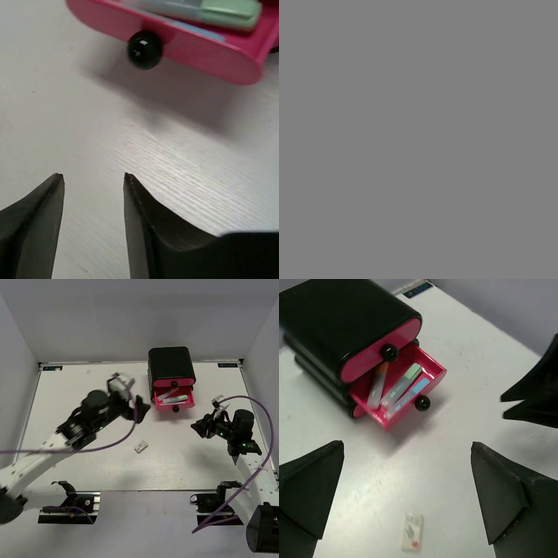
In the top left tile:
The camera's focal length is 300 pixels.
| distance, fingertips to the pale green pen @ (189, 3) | 7 in |
